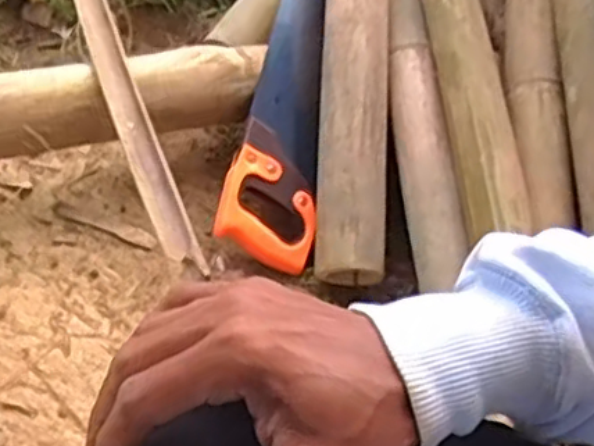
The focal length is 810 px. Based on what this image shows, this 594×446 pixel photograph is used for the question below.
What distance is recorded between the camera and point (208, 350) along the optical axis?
287mm

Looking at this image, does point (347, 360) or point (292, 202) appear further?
point (292, 202)

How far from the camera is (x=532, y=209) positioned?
80.4cm

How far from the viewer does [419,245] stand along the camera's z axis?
86.2cm

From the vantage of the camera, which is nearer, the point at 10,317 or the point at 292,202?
the point at 10,317

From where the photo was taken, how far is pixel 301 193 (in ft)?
2.977

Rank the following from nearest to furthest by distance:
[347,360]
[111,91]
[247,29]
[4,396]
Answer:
[347,360], [4,396], [111,91], [247,29]

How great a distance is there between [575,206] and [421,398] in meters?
0.581

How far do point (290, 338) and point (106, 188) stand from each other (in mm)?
692

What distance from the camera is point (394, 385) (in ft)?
0.994

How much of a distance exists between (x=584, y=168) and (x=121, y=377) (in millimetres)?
639

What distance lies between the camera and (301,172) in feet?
3.010

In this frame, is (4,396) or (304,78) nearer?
(4,396)

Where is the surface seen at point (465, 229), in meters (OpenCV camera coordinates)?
(0.170, 0.008, 0.822)

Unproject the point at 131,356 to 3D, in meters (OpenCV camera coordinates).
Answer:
(-0.065, 0.052, 0.312)

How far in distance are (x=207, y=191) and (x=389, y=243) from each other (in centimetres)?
23.2

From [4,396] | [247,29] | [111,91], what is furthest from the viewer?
[247,29]

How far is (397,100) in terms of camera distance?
0.934m

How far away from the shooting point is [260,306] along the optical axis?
30.8 cm

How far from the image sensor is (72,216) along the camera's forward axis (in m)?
0.917

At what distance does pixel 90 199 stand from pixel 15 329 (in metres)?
0.196

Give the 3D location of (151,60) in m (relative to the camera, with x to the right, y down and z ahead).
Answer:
(-0.159, -0.177, 0.880)

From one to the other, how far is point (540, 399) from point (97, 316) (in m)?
0.589
